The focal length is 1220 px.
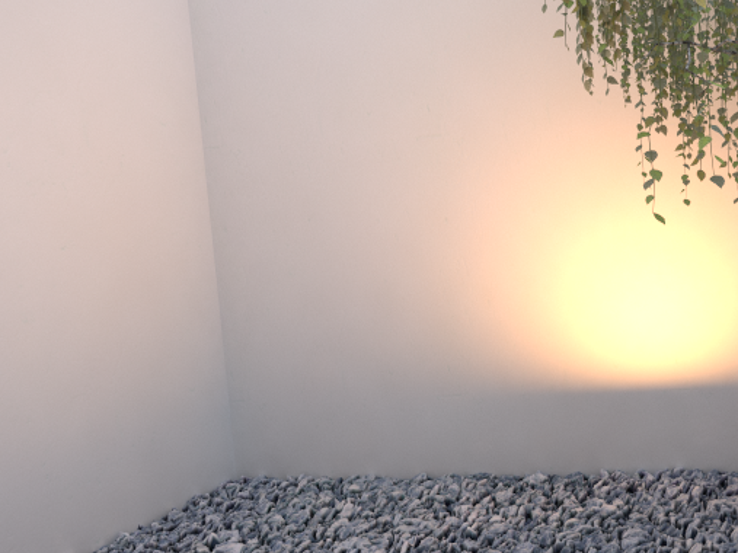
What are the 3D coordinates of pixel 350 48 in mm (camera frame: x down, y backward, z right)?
(-750, -4357, -65)

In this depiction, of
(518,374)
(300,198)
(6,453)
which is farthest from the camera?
(300,198)

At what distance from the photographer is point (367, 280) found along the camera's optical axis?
445cm

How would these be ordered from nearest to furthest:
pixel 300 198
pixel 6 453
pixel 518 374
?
1. pixel 6 453
2. pixel 518 374
3. pixel 300 198

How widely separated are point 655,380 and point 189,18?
6.53 feet

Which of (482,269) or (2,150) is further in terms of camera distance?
(482,269)

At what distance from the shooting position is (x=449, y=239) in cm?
429

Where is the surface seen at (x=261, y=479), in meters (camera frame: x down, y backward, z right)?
(0.70, -4.68, -0.32)

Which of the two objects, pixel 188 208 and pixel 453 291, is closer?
pixel 453 291

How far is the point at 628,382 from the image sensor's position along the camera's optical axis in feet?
13.3

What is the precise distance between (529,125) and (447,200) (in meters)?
0.38

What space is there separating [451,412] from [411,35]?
4.15ft

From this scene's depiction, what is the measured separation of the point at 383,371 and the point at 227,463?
651 mm

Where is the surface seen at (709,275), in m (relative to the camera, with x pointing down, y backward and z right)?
(0.00, -3.88, 1.04)

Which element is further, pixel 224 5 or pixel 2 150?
pixel 224 5

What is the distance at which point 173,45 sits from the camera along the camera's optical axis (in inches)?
179

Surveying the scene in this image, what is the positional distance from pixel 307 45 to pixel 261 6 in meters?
0.20

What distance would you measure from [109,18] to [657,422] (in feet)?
6.90

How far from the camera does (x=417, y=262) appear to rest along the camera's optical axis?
4.36 m

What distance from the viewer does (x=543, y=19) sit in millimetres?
4029

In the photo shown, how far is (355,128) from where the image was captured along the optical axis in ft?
14.4

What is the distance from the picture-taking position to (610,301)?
405cm

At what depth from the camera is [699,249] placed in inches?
153
